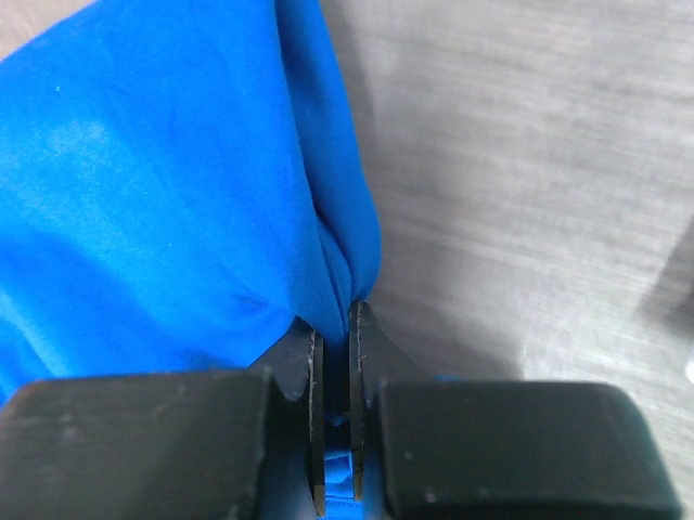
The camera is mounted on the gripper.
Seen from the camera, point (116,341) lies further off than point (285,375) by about 0.10 metres.
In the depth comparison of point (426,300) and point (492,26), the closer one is point (492,26).
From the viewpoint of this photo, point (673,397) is 0.14 metres away.
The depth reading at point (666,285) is 0.13 metres.
